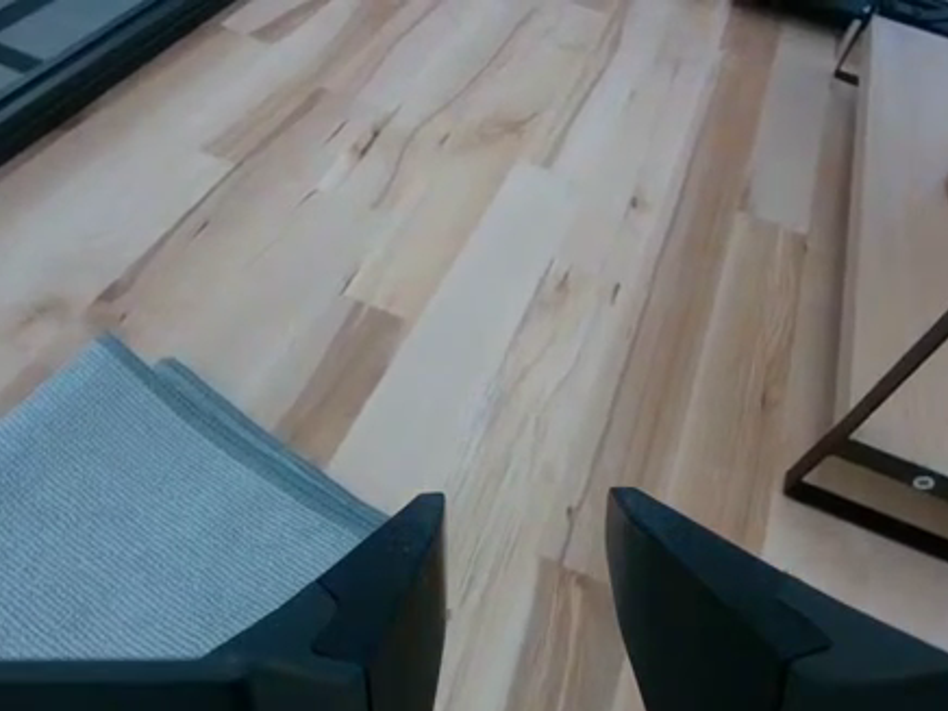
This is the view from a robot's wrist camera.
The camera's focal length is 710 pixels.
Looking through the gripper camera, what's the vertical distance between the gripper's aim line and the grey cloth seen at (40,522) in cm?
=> down by 6.3
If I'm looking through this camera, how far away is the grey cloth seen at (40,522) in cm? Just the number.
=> 23.3
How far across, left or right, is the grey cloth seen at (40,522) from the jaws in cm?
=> left by 15.0
